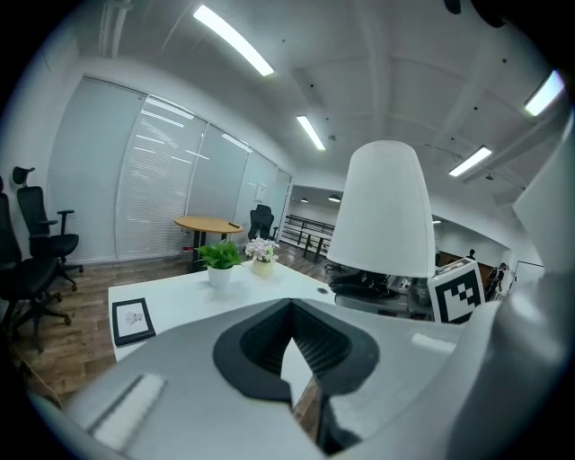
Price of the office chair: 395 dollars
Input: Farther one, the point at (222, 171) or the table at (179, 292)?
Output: The point at (222, 171) is more distant.
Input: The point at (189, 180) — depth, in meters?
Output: It's roughly 1.85 meters from the lens.
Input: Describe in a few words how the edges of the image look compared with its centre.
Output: Dark, with black corners
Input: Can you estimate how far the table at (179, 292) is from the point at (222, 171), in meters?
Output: Best guess: 2.49 meters.
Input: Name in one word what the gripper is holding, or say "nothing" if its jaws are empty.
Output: Nothing
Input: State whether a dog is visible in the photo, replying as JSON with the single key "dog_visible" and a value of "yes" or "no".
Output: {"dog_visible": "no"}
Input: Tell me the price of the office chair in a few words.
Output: 395 dollars
